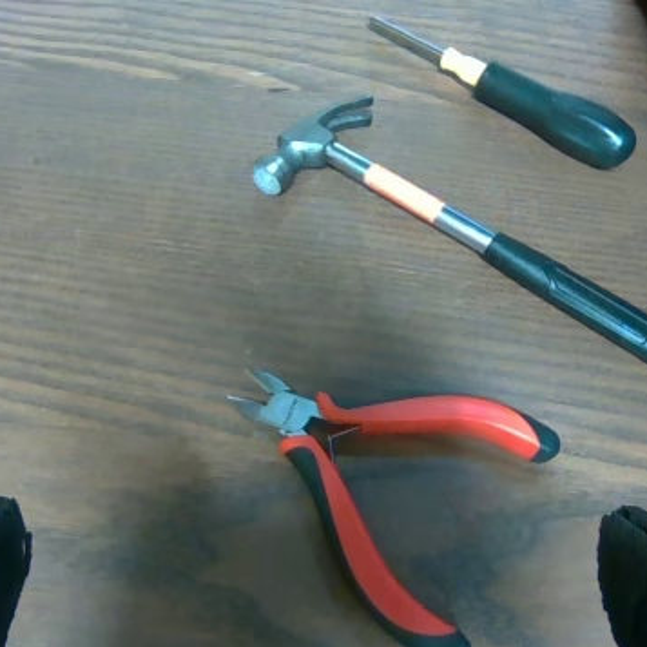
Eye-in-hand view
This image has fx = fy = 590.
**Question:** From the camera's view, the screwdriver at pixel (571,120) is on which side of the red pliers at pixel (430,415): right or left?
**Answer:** Right

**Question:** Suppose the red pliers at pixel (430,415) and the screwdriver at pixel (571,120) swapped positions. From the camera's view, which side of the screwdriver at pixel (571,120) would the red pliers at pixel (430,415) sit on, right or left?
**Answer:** Right

